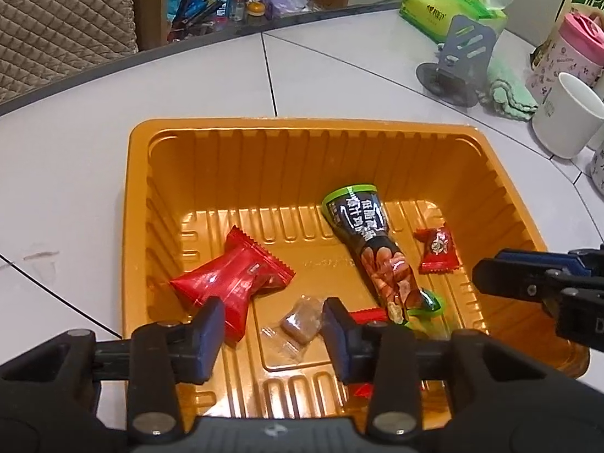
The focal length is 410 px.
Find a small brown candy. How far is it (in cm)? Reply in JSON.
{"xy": [300, 324], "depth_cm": 24.5}
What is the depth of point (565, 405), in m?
0.054
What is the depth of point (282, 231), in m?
0.303
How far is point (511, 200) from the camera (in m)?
0.272
